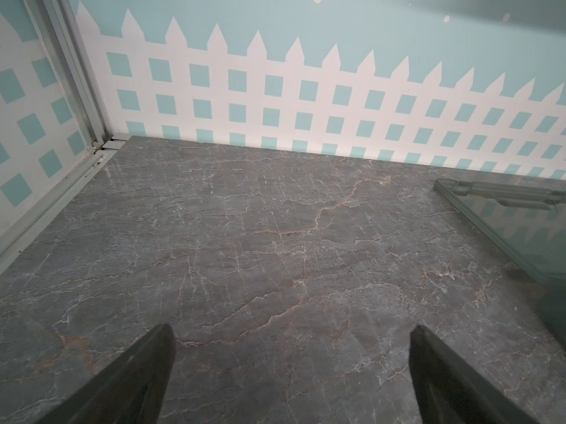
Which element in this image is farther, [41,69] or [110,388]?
[41,69]

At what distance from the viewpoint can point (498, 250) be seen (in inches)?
11.98

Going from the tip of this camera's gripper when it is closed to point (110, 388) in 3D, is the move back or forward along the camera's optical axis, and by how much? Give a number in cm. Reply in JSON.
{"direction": "back", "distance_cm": 2.5}

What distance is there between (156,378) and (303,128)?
0.415 metres

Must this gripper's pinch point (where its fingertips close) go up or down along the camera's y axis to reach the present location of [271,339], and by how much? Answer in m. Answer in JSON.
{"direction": "down", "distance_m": 0.049}

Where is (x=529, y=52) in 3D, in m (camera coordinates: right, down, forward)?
(0.407, -0.247, 0.372)

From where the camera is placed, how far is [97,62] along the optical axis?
0.369 metres

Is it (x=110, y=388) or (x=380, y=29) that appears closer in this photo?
(x=110, y=388)

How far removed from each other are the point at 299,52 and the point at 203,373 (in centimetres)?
40.4

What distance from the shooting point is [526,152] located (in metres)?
0.485

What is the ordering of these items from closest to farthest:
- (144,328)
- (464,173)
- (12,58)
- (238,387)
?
1. (238,387)
2. (144,328)
3. (12,58)
4. (464,173)

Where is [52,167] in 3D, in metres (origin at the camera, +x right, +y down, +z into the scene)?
(-0.335, -0.062, 0.352)

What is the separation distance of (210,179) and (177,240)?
0.110 m

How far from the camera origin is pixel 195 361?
0.182m

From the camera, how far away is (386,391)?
18.1cm

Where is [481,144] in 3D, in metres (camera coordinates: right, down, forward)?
(0.409, -0.130, 0.470)

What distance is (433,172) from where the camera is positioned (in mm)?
429

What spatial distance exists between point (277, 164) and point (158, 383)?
32.5 cm

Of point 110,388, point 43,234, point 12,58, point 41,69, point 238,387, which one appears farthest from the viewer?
point 41,69

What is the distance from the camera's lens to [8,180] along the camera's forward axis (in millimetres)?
294

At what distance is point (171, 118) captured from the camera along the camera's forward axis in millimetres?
424

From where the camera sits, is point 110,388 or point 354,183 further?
point 354,183

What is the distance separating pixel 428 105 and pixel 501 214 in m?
0.210

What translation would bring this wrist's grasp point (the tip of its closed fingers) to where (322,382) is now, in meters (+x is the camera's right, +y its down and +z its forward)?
(0.028, 0.072, 0.085)

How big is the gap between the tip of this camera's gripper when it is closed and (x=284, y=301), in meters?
0.130

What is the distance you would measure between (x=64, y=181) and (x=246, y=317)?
14.17 inches

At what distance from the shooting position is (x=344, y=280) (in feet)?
0.808
